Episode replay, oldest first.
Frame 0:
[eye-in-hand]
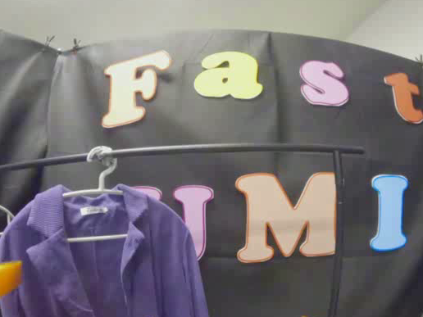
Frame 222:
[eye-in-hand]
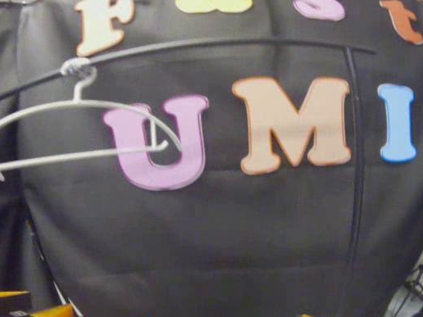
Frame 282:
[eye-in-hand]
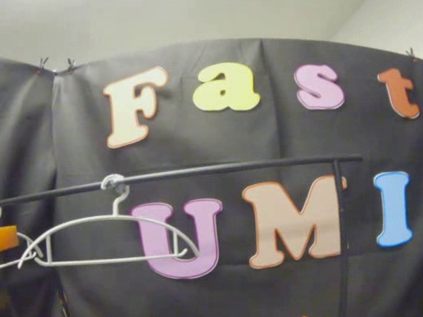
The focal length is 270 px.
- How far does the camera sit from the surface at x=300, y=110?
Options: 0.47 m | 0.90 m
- 0.90 m
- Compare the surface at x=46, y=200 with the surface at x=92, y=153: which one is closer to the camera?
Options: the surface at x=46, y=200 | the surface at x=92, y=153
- the surface at x=46, y=200
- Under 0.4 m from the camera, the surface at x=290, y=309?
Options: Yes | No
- No
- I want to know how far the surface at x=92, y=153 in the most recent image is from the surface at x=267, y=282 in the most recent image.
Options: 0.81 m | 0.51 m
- 0.81 m
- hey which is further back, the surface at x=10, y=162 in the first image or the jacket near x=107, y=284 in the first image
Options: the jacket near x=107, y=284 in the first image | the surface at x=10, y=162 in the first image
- the surface at x=10, y=162 in the first image
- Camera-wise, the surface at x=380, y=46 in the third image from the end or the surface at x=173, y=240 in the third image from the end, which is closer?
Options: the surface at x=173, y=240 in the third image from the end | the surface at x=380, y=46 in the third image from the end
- the surface at x=173, y=240 in the third image from the end
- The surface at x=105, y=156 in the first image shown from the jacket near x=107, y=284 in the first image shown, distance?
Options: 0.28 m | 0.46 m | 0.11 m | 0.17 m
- 0.28 m
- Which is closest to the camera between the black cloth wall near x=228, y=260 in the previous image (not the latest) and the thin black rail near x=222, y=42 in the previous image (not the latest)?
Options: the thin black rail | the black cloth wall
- the thin black rail
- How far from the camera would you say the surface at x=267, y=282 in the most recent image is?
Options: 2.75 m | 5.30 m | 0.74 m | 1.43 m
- 0.74 m
